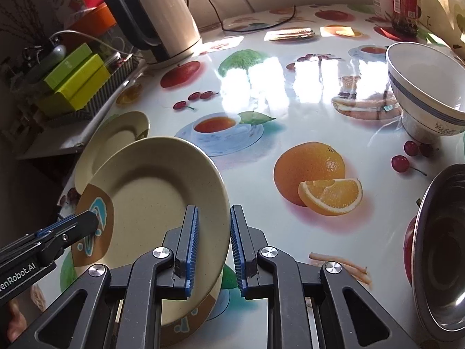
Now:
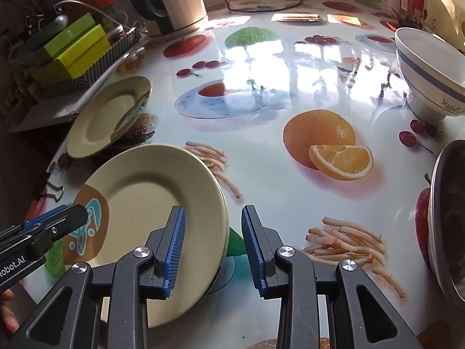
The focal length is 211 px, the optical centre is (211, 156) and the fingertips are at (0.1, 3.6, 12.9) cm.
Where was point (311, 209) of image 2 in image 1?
[299, 246]
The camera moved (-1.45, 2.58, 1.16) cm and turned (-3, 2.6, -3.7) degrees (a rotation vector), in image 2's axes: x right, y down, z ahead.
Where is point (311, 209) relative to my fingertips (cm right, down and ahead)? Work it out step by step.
In image 1: (299, 246)
Lens distortion: noticeable, but triangulation still works here
Corrected for the turn = (299, 246) rotated by (3, -2.6, 3.7) degrees = (281, 237)
Shift in x = 281 - 311 = -30 px
Pixels from centre = 281 - 211 = 70 px
Depth = (focal length * move right - pixels from centre * move ahead) / shift = (211 * (-1.45) - 70 * 1.16) / (-30) = (-305.95 - 81.2) / (-30) = -387.15 / (-30) = 12.9 cm
Right of the camera: about 6.9 cm
Down from the camera: about 3.6 cm
Offset = (right, down, depth) - fingertips = (6.9, 3.6, 12.9) - (0.1, 3.6, 12.9) = (6.8, 0.0, 0.0) cm
Would closing now pinch that exact spot? no
